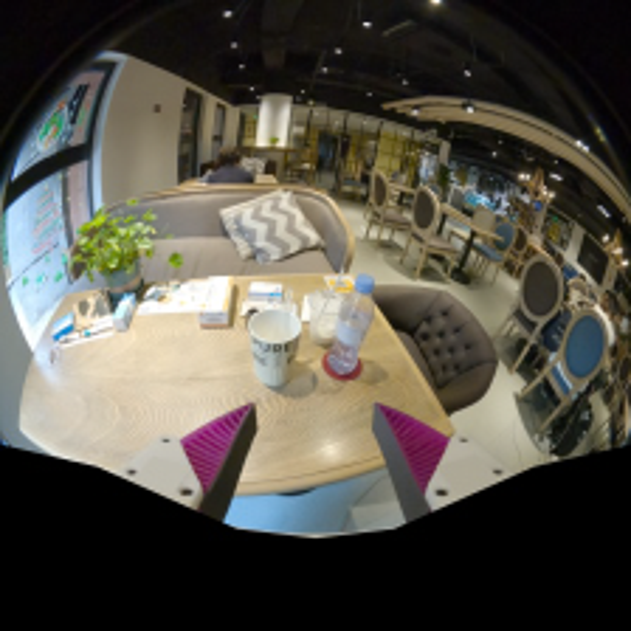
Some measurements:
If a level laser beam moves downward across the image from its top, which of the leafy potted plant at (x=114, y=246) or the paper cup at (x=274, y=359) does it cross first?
the leafy potted plant
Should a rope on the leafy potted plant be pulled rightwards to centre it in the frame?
yes
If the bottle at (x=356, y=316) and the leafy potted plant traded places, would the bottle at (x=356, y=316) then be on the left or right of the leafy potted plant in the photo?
left
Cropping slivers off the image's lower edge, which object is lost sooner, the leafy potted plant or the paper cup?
the paper cup
